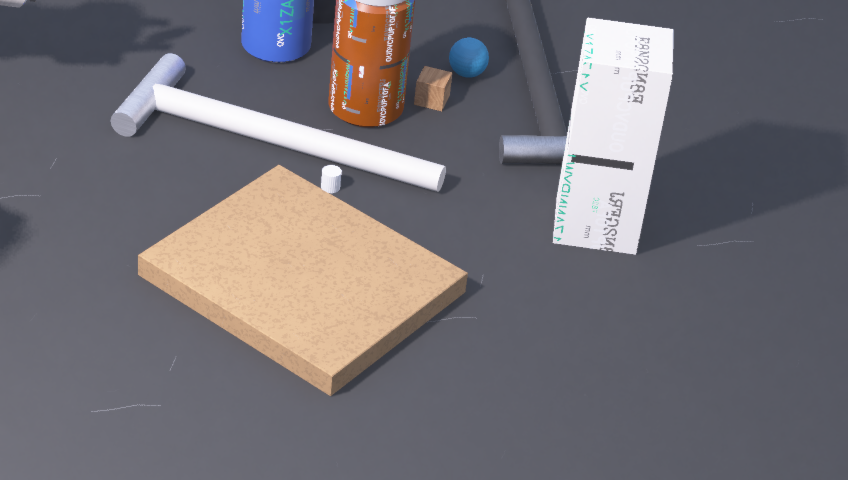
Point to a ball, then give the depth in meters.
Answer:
(468,57), 2.022 meters

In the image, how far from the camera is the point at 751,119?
2.039 meters

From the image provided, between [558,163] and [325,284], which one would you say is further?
[558,163]

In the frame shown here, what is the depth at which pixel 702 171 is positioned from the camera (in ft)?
6.441

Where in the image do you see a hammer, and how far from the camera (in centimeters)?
[539, 94], 199.8 centimeters

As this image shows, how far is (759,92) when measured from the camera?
2.078 meters

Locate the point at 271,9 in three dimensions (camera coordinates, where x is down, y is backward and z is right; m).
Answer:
(-0.225, -1.992, -0.149)

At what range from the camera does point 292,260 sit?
1767 millimetres

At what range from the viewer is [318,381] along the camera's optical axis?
5.491ft

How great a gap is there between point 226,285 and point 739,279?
46.4cm

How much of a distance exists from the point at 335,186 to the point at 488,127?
7.45 inches

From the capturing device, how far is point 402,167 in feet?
6.198

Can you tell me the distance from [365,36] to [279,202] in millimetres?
186

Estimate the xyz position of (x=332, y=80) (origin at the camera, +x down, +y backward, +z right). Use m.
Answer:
(-0.153, -1.956, -0.088)

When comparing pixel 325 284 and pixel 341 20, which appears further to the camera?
pixel 341 20

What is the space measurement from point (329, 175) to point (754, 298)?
15.76 inches

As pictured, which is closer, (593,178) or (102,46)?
(593,178)

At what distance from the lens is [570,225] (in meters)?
1.841

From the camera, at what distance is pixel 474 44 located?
2.027 meters
